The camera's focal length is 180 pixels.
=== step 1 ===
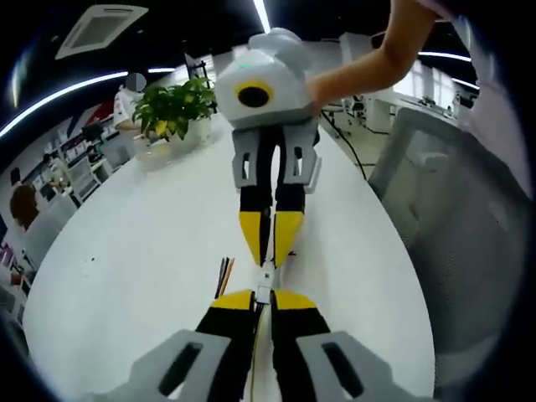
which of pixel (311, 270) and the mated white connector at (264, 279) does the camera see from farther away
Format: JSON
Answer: {"result": "pixel (311, 270)"}
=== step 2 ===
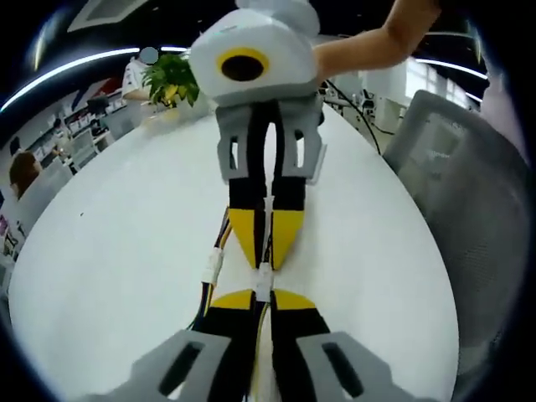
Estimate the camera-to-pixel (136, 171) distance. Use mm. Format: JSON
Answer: {"result_mm": 313}
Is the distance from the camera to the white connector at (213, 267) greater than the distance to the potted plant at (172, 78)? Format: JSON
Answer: {"result": false}
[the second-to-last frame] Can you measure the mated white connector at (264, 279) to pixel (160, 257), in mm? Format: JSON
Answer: {"result_mm": 201}
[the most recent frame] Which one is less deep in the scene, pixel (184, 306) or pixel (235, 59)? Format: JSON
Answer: {"result": "pixel (235, 59)"}
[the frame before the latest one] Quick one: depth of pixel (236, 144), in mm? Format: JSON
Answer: {"result_mm": 163}
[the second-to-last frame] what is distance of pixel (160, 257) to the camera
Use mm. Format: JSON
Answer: {"result_mm": 239}
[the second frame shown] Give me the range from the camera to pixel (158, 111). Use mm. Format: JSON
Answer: {"result_mm": 590}
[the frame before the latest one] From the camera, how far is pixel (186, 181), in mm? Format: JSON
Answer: {"result_mm": 432}
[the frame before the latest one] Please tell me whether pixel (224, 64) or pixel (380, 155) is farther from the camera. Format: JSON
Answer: {"result": "pixel (224, 64)"}
